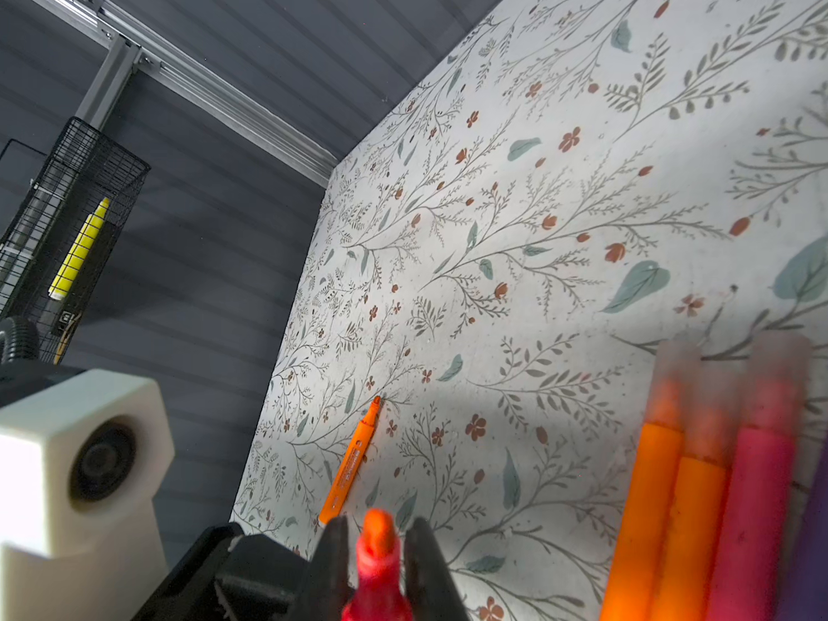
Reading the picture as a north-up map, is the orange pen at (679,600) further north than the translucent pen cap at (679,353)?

No

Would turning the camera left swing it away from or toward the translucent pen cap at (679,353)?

Away from

